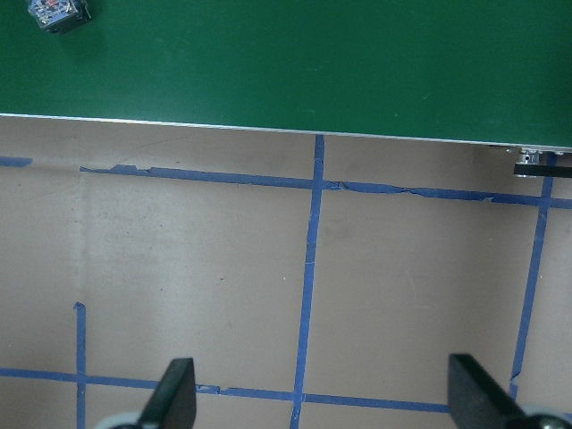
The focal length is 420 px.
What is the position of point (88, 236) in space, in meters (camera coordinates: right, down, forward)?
(-0.219, 0.024, 0.455)

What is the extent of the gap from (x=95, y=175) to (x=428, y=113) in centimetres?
34.1

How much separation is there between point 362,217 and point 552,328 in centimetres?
24.9

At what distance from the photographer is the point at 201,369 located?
0.477 m

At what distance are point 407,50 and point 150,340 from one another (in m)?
0.401

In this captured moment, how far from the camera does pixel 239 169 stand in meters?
0.441

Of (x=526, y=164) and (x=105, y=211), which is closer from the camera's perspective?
(x=526, y=164)

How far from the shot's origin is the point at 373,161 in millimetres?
436

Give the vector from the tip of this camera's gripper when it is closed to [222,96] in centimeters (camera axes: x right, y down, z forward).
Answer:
(-6.8, -15.8, 19.6)

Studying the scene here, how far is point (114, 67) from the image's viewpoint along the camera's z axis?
35.6 cm

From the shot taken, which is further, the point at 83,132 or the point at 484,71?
the point at 83,132

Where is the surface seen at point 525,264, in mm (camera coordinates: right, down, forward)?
(257, 54, 450)

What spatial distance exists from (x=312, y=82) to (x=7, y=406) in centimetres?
50.9

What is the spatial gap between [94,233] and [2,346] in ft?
0.586

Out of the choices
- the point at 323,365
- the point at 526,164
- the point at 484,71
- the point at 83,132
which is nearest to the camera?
the point at 484,71

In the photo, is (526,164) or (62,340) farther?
(62,340)

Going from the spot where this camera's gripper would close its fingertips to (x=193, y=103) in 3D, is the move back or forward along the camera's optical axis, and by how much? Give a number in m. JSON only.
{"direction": "forward", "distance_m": 0.197}

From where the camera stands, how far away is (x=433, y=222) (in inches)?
17.53

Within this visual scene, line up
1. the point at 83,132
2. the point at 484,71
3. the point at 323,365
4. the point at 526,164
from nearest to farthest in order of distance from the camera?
the point at 484,71 → the point at 526,164 → the point at 83,132 → the point at 323,365

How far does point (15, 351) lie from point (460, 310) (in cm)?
50.9

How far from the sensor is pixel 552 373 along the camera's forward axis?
18.46 inches

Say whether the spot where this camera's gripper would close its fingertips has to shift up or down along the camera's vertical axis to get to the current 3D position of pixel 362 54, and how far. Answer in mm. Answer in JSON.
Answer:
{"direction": "up", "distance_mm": 193}

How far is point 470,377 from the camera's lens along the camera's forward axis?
0.416ft

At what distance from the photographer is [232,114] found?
358 millimetres

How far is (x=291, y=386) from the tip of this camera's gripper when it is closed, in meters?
0.347

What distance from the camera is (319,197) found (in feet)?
1.455

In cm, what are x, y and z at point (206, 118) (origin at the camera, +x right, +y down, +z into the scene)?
(-7.1, -8.3, 35.8)
